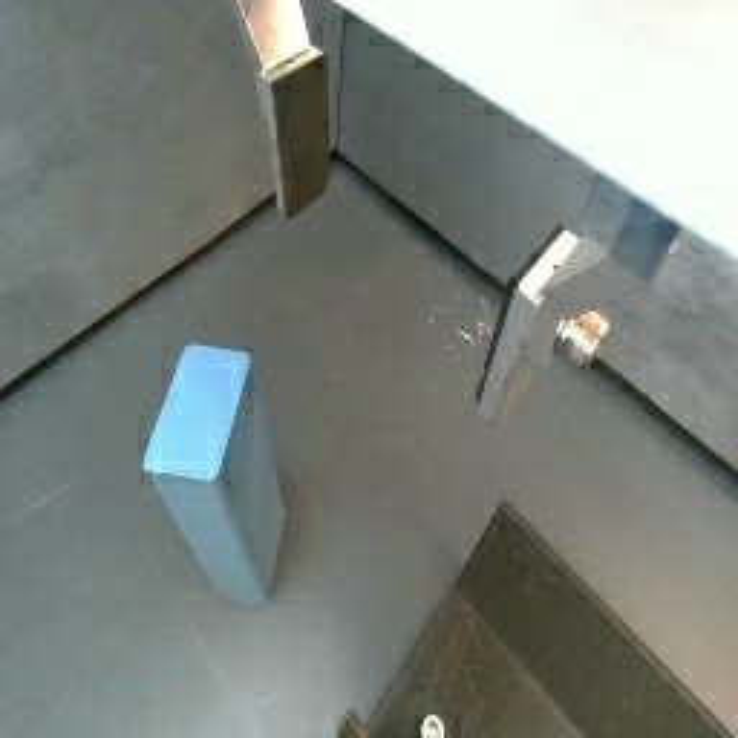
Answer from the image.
Q1. Where in the image can you see the block? If it isn't there, say "None".
A1. (214, 468)

Q2. need distance the grey floor at (376, 433) to point (93, 263)
If it isn't there, say "None".
A2. 202 millimetres

Q3. From this vantage point, how far off is point (655, 511)?
A3. 246 millimetres

Q4. What's farther from the viewpoint: point (722, 422) or point (142, 353)?
A4. point (142, 353)

